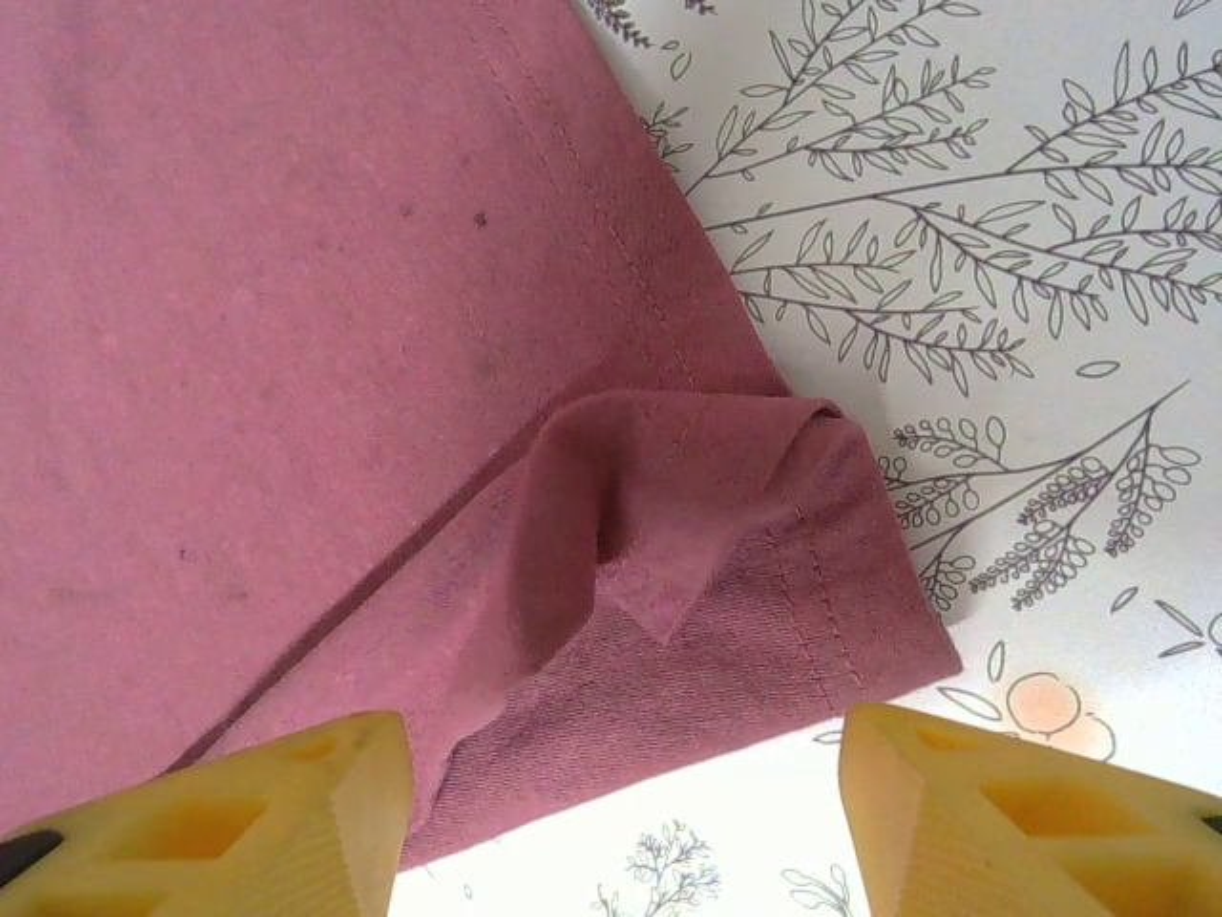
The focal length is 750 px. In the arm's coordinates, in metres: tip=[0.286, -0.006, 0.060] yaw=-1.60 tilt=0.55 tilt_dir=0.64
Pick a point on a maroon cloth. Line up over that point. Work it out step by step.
Maroon cloth: pixel (396, 409)
Spot straight below the gripper: (715, 646)
Error right in the image ≈ -0.069 m
Error up in the image ≈ 0.046 m
Image right, in the arm's axes = (cos(yaw), sin(yaw)) = (cos(-1.60), sin(-1.60)) = (-0.029, -1.000)
Image up, in the arm's axes = (-sin(yaw), cos(yaw)) = (1.000, -0.029)
Move = error right × image right + error up × image up = -0.069 × (-0.029, -1.000) + 0.046 × (1.000, -0.029) = (0.048, 0.068) m
Target = tip + move = (0.286, -0.006) + (0.048, 0.068) = (0.334, 0.062) m
Distance to move = √(0.048² + 0.068²) = 0.083 m
Lined up before moving (within 0.02 m)? 0.083 ≥ 0.02, so no
